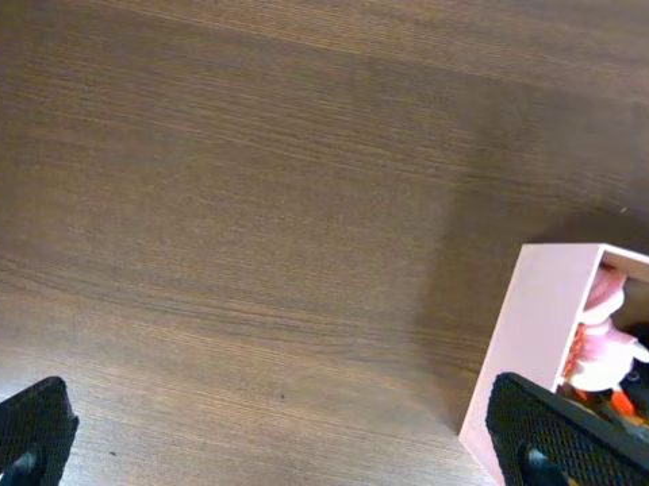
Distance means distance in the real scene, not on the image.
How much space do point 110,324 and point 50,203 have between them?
0.13 metres

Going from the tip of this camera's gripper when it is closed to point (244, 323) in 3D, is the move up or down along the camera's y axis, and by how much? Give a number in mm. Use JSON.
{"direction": "down", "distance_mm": 39}

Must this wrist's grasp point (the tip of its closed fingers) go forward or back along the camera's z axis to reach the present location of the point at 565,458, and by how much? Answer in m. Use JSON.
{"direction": "back", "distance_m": 0.019}

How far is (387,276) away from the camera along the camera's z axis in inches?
15.88

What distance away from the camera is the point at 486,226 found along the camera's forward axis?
0.41m

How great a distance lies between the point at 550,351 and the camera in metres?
0.32

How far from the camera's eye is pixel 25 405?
0.07m

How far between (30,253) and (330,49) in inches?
13.30

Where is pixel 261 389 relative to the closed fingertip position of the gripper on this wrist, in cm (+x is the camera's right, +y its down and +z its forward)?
(-4.8, 10.0, 30.1)

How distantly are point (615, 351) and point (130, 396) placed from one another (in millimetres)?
413

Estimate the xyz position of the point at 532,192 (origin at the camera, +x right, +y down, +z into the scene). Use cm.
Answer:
(18.5, -4.6, 41.1)

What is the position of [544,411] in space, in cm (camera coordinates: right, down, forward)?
(3.8, 3.0, 8.0)

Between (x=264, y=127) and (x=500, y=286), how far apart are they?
0.847 ft

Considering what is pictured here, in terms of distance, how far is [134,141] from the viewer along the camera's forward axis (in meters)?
0.39

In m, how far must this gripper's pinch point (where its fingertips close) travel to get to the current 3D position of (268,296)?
0.31

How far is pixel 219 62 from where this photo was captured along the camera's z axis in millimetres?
398

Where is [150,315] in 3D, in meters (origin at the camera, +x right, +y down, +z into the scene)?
(-0.160, 0.067, 0.392)

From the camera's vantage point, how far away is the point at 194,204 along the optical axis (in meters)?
0.40

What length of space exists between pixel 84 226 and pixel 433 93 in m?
0.34

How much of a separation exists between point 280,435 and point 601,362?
273 mm

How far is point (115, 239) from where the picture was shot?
0.39 metres

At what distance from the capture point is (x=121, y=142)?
392 mm
